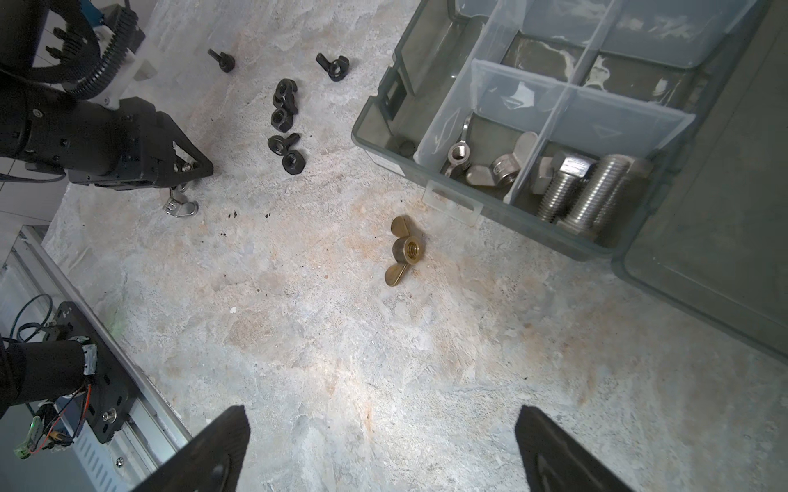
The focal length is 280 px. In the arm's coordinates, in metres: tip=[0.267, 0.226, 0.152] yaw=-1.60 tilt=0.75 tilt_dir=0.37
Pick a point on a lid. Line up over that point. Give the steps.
Lid: at (704, 253)
Going straight down, the gripper lands at: (436, 366)
Offset right in the image ≈ 0.174 m
Offset up in the image ≈ 0.070 m
Image right, in the arm's axes = (cos(yaw), sin(yaw)) = (cos(-1.60), sin(-1.60)) = (-0.029, -1.000)
Image up, in the arm's axes = (-sin(yaw), cos(yaw)) = (1.000, -0.029)
Move = offset right · image right + offset up · image up = 0.174 · (-0.029, -1.000) + 0.070 · (1.000, -0.029) = (0.065, -0.176) m
Target = tip + move = (0.267, 0.226) + (0.065, -0.176) = (0.332, 0.050) m
Distance to move = √(0.065² + (-0.176)²) = 0.188 m
Already lined up (within 0.02 m)? 0.188 ≥ 0.02, so no
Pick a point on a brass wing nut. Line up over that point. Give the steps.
Brass wing nut: at (408, 248)
Going straight down, the gripper lands at: (436, 366)
Offset right in the image ≈ -0.016 m
Offset up in the image ≈ 0.088 m
Image right, in the arm's axes = (cos(yaw), sin(yaw)) = (cos(-1.60), sin(-1.60)) = (-0.029, -1.000)
Image up, in the arm's axes = (-sin(yaw), cos(yaw)) = (1.000, -0.029)
Move = offset right · image right + offset up · image up = -0.016 · (-0.029, -1.000) + 0.088 · (1.000, -0.029) = (0.088, 0.013) m
Target = tip + move = (0.267, 0.226) + (0.088, 0.013) = (0.355, 0.239) m
Distance to move = √(0.088² + 0.013²) = 0.089 m
Already lined up (within 0.02 m)? 0.089 ≥ 0.02, so no
